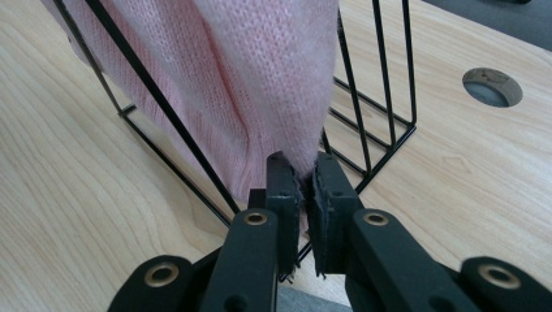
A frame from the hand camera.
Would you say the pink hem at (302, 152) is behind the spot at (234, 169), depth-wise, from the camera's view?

no

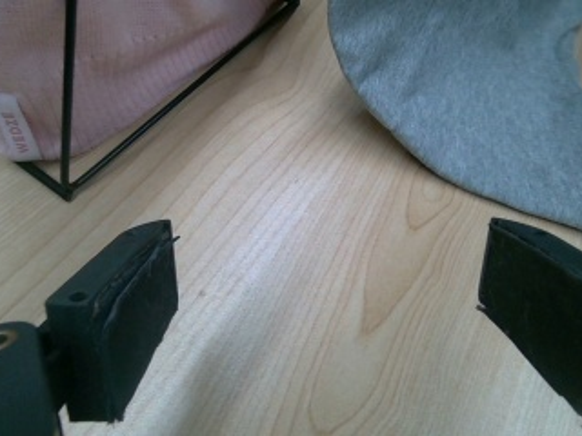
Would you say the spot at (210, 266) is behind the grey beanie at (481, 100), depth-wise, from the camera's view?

no

